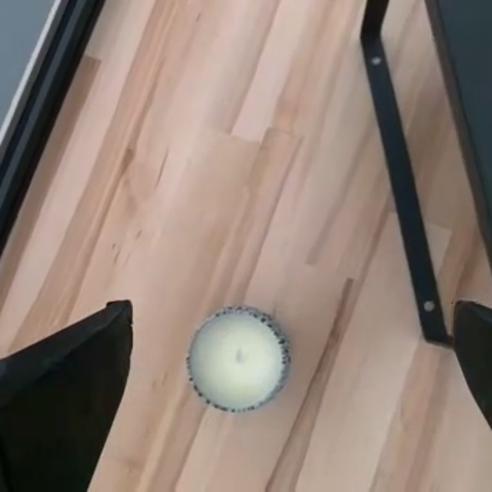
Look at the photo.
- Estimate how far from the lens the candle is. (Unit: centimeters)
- about 26 centimeters
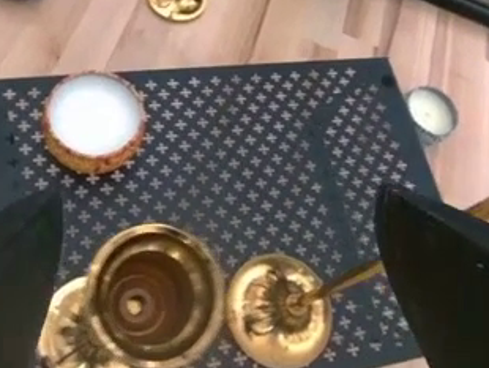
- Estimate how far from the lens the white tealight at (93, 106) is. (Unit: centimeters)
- about 31 centimeters
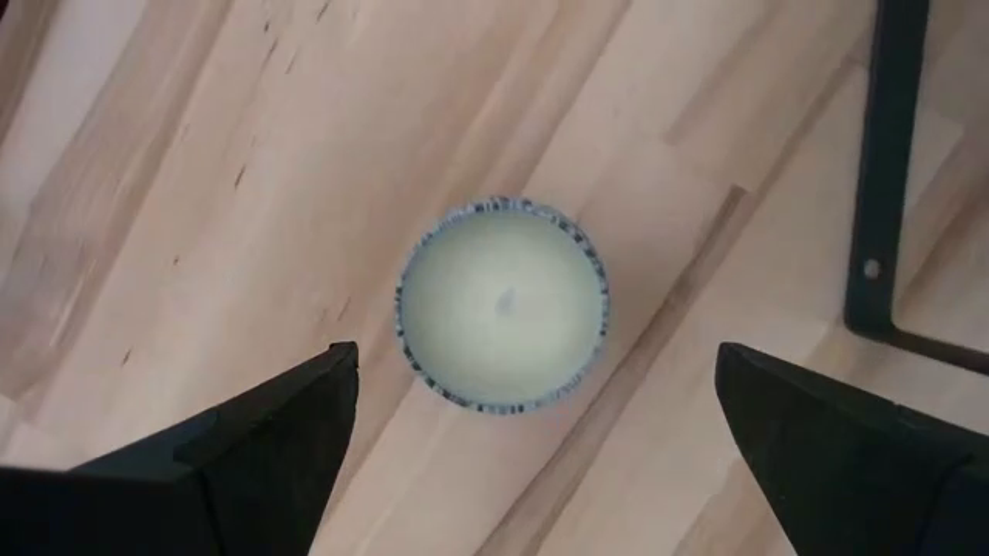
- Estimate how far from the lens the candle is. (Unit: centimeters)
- about 14 centimeters
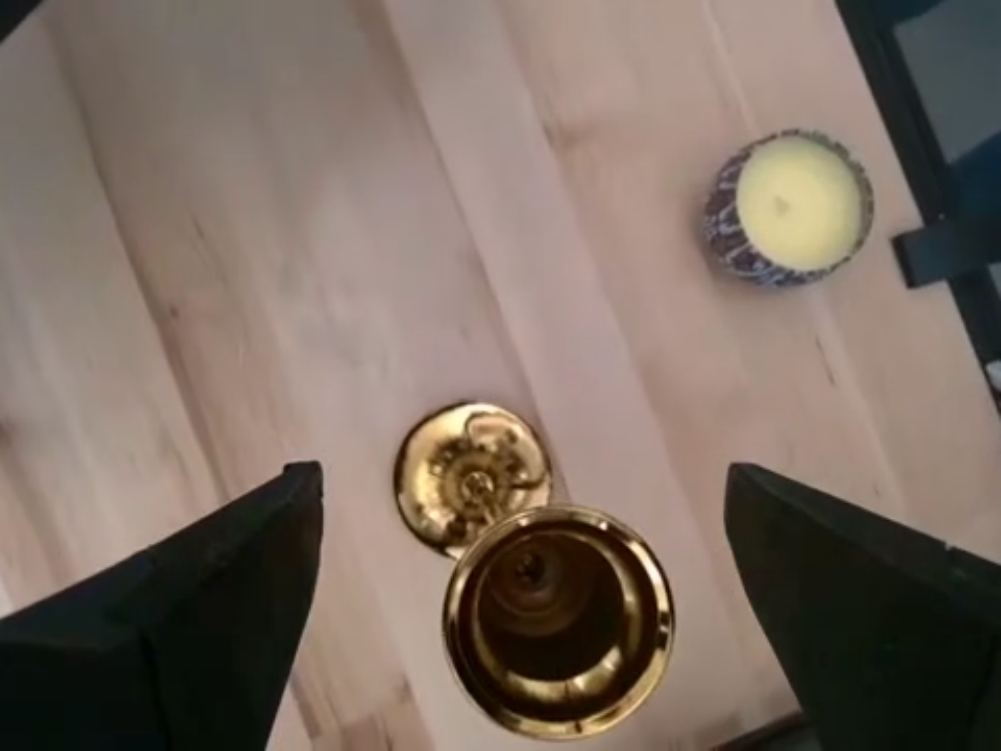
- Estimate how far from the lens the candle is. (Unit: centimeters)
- about 27 centimeters
